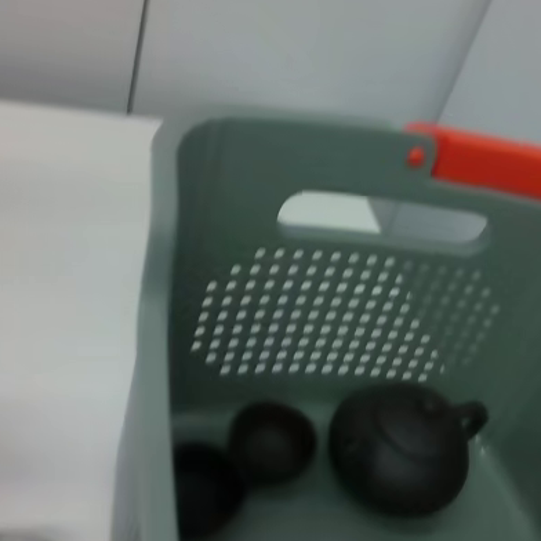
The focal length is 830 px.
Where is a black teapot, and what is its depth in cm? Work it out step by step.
Position in the image: (402, 446)
Opposite edges: (330, 449), (467, 449)
Size in the image = 467 - 330 = 137 px
Actual size ≈ 7.6 cm
Distance from the camera = focal length · actual size / size in the image = 830 · 7.6 / 137 = 46.0 cm
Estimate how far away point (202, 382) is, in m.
0.46
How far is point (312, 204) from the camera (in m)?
0.67
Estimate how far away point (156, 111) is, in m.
0.68
